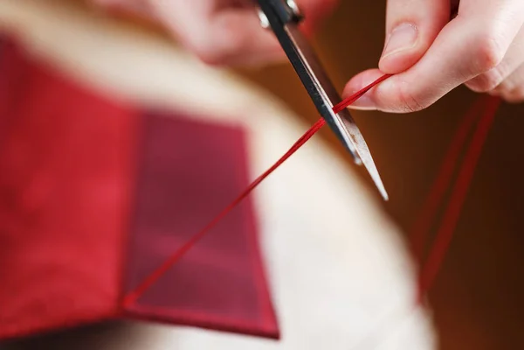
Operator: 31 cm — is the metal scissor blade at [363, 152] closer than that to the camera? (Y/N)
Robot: Y
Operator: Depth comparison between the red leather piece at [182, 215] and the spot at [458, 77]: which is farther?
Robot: the red leather piece at [182, 215]
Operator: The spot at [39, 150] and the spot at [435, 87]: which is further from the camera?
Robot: the spot at [39, 150]
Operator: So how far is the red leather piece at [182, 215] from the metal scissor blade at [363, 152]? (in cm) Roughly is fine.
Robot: 12 cm
